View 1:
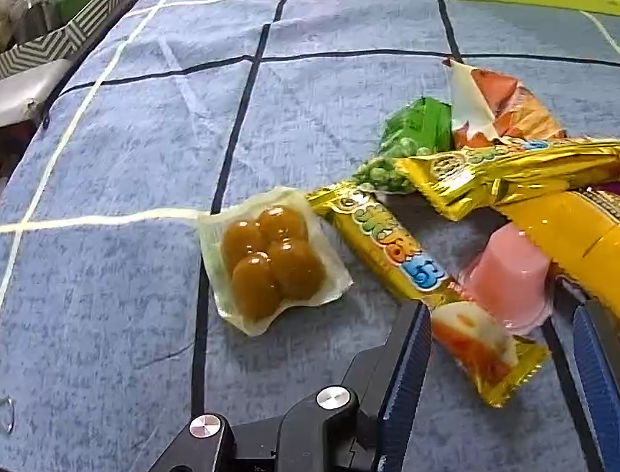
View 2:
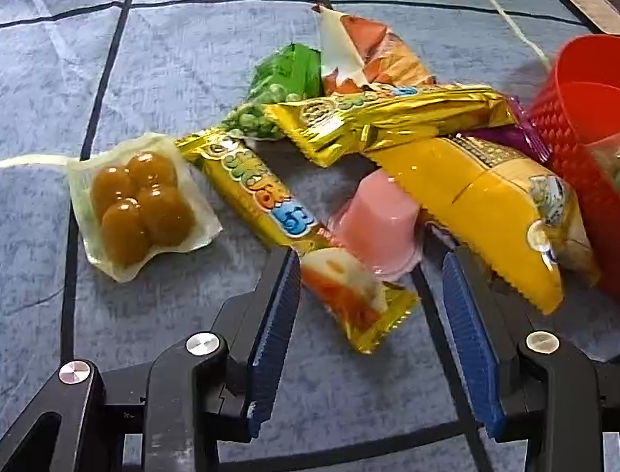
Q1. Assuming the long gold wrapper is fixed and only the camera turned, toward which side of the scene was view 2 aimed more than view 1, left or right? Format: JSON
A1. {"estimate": "right"}

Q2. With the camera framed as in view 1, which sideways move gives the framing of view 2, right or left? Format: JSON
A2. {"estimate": "right"}

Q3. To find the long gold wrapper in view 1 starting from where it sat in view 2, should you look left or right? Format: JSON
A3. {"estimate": "right"}

